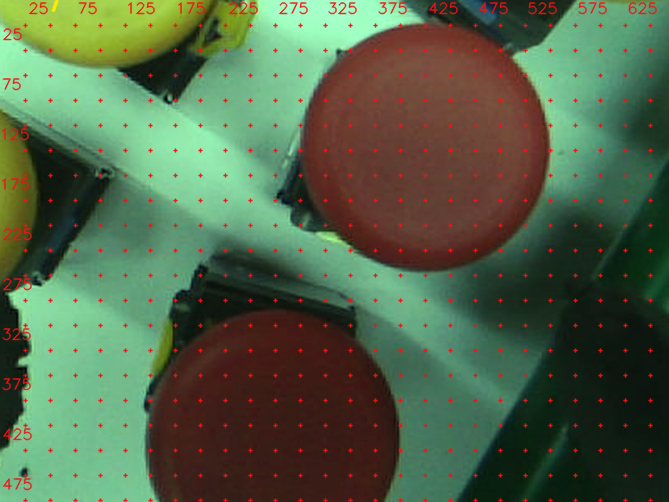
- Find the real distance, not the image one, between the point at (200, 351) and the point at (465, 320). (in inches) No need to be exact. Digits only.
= 4
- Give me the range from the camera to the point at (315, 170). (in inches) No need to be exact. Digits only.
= 5
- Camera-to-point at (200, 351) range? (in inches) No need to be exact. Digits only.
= 5
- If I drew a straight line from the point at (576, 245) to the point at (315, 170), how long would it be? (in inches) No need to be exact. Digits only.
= 4
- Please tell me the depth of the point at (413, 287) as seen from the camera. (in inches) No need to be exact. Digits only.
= 8
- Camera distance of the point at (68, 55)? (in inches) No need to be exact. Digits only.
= 5
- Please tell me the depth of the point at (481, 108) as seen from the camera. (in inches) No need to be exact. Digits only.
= 5
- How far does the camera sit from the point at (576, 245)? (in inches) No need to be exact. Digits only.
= 8
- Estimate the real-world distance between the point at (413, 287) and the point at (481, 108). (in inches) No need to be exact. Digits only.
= 3
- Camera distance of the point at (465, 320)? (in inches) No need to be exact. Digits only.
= 8
